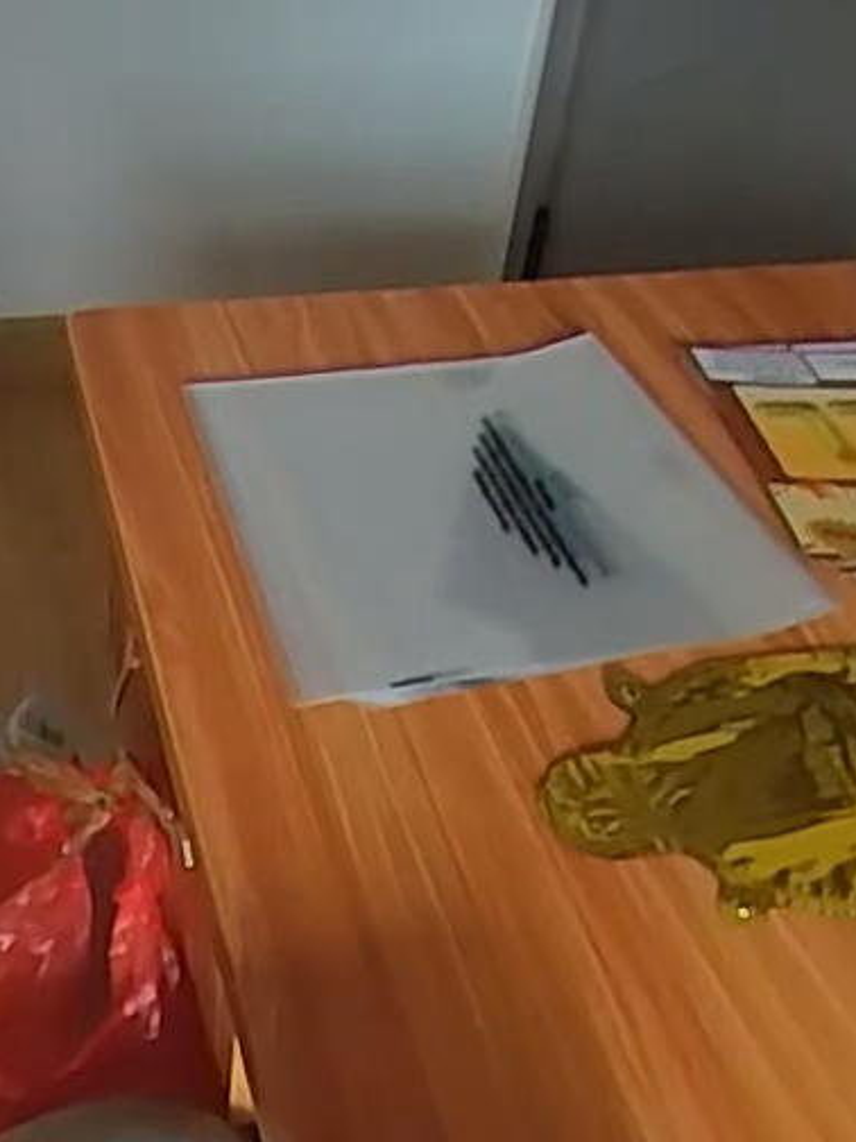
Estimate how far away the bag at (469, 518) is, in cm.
57.7
